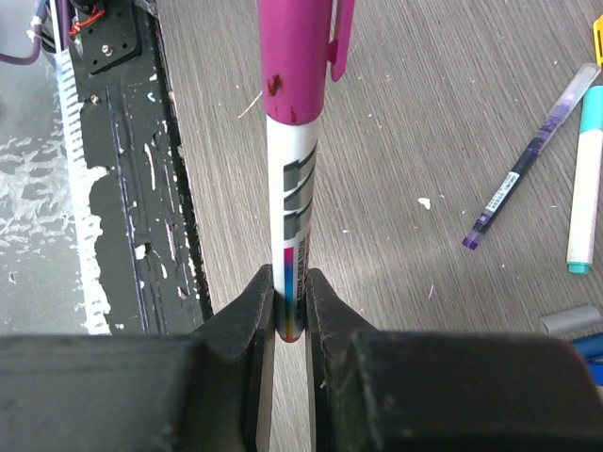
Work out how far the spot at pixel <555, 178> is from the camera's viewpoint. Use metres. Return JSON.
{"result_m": 0.248}
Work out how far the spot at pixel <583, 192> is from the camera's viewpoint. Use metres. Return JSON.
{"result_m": 0.234}
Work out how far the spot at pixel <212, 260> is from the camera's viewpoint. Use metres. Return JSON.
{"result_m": 0.324}
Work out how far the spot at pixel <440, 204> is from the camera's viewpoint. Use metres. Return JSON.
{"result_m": 0.269}
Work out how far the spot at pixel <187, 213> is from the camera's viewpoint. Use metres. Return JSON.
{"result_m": 0.342}
